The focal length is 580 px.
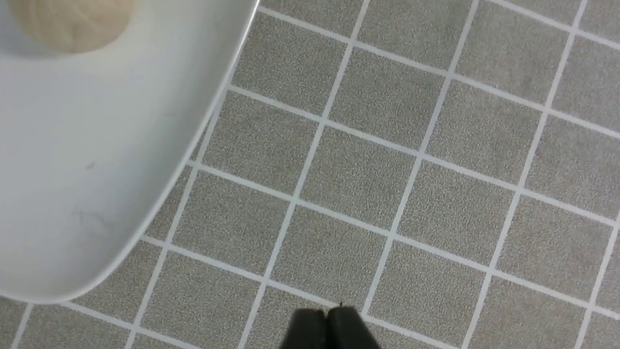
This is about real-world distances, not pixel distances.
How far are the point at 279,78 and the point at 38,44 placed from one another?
0.111 meters

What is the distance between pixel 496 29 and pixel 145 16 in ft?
0.550

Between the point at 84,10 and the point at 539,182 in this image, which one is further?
the point at 539,182

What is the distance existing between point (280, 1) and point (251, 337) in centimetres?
16.2

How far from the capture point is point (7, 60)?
0.874 feet

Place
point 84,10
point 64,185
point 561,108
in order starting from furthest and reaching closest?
point 561,108, point 64,185, point 84,10

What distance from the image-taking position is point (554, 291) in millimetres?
273

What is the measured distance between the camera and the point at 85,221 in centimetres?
26.0

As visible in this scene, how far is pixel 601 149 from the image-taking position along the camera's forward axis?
28.1 cm

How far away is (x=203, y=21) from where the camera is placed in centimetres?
27.6

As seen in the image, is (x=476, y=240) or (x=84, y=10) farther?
(x=476, y=240)

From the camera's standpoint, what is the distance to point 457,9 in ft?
0.942

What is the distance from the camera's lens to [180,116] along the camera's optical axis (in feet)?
0.875

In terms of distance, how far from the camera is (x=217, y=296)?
0.269 metres

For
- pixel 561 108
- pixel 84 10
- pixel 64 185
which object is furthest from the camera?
pixel 561 108

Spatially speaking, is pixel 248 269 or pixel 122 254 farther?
pixel 248 269

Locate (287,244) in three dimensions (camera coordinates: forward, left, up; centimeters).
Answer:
(27.3, 1.0, -3.3)

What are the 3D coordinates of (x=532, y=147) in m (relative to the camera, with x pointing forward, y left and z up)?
(0.281, -0.107, 0.013)

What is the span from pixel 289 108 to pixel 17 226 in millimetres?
136

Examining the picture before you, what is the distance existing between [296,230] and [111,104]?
0.339ft

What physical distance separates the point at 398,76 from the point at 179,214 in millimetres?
124

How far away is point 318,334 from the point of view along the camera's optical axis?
0.327ft

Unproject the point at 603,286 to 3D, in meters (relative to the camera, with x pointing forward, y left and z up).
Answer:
(0.274, -0.138, -0.053)
